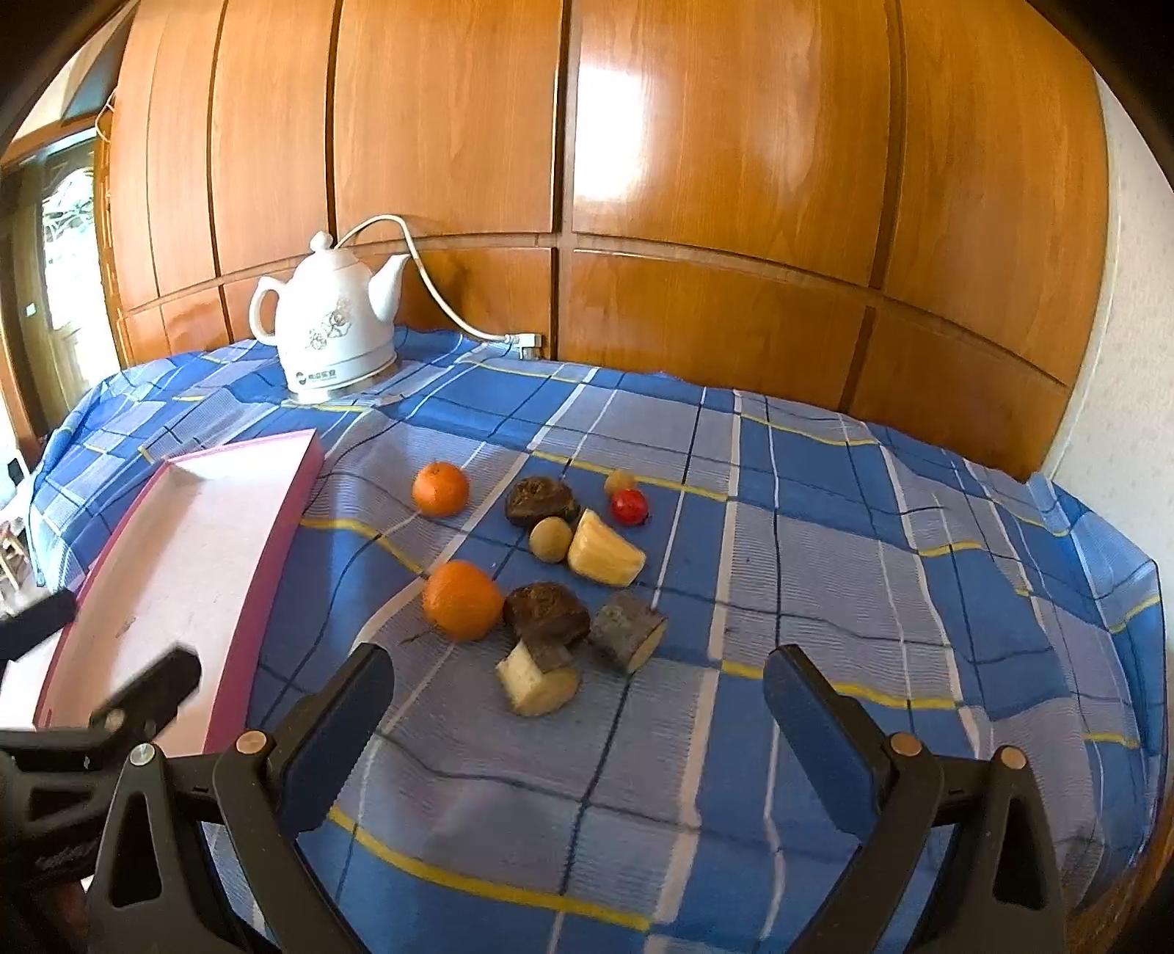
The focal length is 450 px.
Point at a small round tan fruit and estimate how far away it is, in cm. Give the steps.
Location: (551, 539)
Endpoints: (543, 562), (556, 517)
Size in pixels = sqrt((556 - 543)^2 + (562 - 517)^2) = 47 px
Actual size: about 2.9 cm
Distance from the camera = focal length * actual size / size in pixels = 450 * 2.9 / 47 = 27.8 cm
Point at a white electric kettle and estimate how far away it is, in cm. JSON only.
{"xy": [330, 330], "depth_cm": 41.7}
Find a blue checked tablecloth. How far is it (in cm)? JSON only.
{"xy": [843, 587], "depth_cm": 27.4}
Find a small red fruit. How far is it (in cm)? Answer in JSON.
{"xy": [630, 505], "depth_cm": 31.0}
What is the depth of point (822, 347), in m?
0.468
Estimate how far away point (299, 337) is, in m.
0.412
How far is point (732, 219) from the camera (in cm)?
41.1
